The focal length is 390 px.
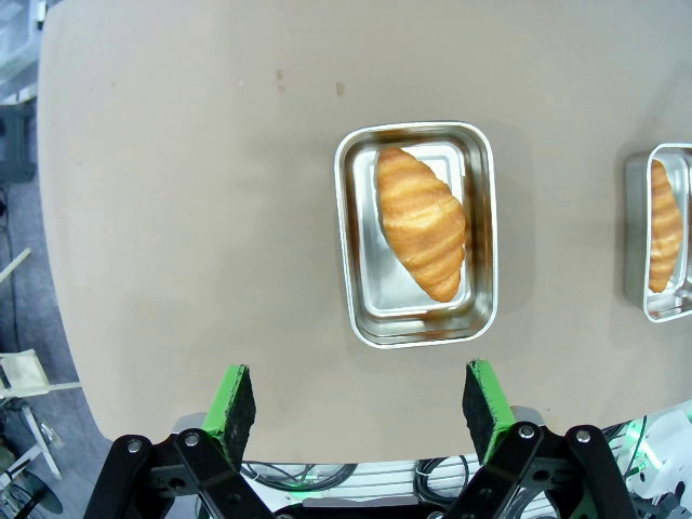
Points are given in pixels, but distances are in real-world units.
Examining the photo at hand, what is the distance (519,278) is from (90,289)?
18.86 inches

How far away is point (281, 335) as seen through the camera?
0.396m

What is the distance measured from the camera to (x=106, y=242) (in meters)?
0.384

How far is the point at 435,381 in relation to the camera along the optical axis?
15.75 inches

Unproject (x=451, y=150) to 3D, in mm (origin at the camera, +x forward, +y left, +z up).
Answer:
(343, -97, 105)

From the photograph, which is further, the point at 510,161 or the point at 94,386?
the point at 94,386

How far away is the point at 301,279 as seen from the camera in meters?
0.381

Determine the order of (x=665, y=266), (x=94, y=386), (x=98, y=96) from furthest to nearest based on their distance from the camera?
(x=94, y=386)
(x=98, y=96)
(x=665, y=266)

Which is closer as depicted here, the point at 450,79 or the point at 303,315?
the point at 450,79

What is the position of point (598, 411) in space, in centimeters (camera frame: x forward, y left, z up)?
(40.4, -32.2, -18.6)

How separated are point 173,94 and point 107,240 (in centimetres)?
17.6

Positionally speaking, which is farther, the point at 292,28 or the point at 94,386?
the point at 94,386

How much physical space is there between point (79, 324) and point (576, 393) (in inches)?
24.26

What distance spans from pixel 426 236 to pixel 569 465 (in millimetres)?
247

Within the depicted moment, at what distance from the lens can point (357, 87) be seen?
33.6 centimetres

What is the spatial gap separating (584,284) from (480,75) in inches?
9.50

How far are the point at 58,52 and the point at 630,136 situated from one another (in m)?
0.666

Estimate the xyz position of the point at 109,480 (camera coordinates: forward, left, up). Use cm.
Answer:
(7.5, 5.9, -5.4)

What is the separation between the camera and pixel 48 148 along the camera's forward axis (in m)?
0.362

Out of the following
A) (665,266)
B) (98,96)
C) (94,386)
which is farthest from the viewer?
(94,386)

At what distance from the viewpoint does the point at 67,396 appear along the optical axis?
4.823 ft

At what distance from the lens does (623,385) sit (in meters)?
0.394

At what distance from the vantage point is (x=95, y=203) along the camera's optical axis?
374 millimetres
